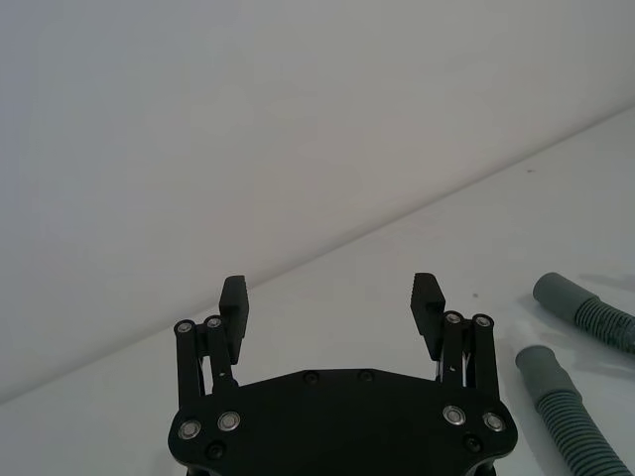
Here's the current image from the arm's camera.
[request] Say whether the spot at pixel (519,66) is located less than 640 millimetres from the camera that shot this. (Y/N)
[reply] Y
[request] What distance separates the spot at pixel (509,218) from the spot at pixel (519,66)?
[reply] approximately 216 millimetres
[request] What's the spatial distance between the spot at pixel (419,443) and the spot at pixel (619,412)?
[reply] approximately 232 millimetres
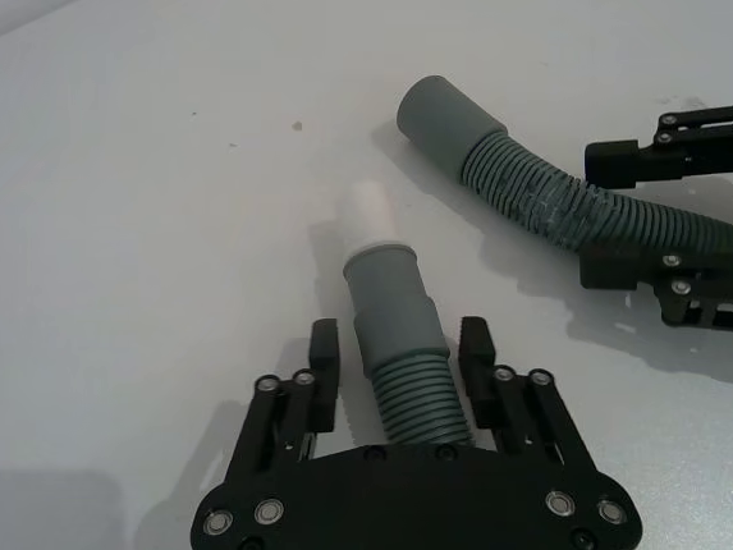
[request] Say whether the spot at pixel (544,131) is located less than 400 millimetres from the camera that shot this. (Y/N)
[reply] Y
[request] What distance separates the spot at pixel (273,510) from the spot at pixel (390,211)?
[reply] approximately 112 millimetres
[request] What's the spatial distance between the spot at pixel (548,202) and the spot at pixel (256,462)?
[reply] approximately 130 millimetres
